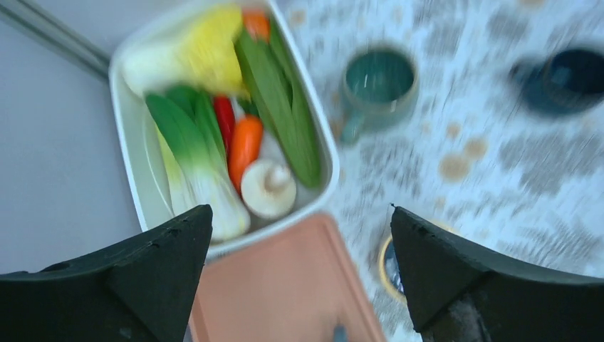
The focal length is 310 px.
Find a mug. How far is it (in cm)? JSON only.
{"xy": [380, 81], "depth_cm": 45.5}
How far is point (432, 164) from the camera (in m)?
0.43
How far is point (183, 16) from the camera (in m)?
0.44
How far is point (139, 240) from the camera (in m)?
0.10
